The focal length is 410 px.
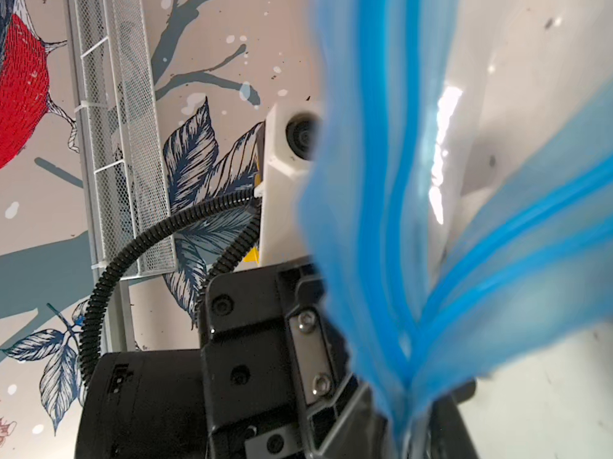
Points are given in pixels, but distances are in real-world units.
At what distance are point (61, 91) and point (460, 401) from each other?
756 mm

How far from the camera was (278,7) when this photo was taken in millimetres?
714

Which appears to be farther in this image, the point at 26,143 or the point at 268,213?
the point at 26,143

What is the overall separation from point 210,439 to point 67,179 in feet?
2.190

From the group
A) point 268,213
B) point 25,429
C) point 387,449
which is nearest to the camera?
point 387,449

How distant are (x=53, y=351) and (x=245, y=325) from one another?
2.168ft

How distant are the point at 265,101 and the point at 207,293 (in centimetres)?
59.0

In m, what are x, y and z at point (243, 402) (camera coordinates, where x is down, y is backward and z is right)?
(0.056, -0.163, -0.020)

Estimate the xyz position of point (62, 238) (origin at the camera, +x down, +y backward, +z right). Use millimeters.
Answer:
(5, -728, -351)

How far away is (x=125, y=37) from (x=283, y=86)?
0.233 m

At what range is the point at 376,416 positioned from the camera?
0.087 m

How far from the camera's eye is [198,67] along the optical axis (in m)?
0.721

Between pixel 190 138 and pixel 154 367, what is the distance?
21.63 inches

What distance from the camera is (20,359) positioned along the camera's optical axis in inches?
28.71

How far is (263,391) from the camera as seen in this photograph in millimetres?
164

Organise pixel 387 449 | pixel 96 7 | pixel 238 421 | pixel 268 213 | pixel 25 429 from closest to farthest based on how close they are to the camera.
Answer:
pixel 387 449 < pixel 238 421 < pixel 268 213 < pixel 96 7 < pixel 25 429

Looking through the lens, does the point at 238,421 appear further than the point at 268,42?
No

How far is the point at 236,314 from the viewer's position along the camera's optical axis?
6.67 inches

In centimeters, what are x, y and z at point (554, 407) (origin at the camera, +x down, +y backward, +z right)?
(5.0, -11.8, 7.4)

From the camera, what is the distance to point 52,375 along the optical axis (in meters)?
0.727

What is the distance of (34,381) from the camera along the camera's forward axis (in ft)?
2.389

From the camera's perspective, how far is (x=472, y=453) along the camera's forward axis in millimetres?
75

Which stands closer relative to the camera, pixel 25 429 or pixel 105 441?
pixel 105 441
